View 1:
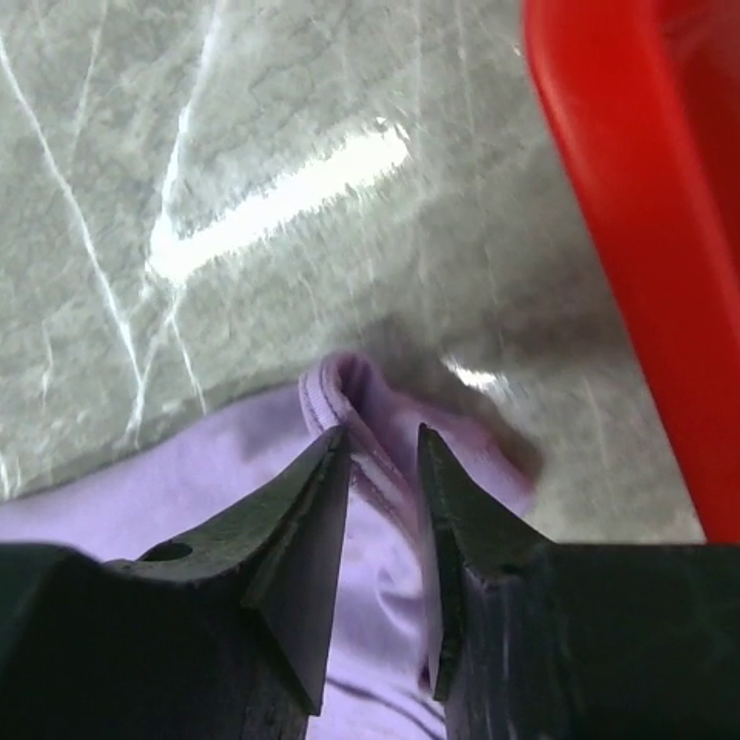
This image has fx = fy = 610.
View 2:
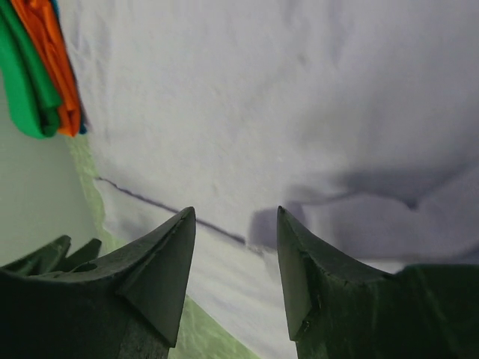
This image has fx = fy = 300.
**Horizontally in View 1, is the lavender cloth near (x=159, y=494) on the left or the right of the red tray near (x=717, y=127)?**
Left

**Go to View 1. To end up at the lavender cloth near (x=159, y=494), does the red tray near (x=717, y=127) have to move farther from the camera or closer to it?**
Farther

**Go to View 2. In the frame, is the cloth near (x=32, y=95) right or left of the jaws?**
Left

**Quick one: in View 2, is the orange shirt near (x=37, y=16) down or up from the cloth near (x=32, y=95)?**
Up

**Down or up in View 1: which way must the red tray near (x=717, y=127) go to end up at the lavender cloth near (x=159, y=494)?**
Down

